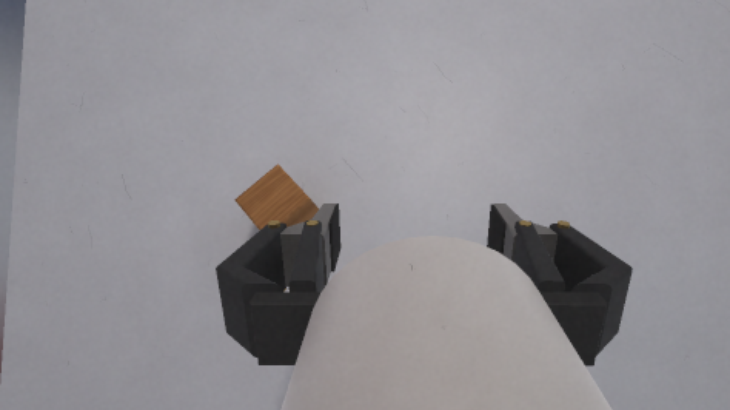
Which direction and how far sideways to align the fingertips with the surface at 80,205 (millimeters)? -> Left: 225 millimeters.
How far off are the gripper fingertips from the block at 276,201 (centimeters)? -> 8.3 centimeters.
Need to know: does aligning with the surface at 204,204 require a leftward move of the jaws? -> Yes.
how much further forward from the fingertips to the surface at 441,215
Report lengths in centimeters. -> 5.1 centimeters.
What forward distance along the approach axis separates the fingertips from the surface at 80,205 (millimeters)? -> 76 millimeters.
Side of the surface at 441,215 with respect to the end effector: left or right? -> Right.
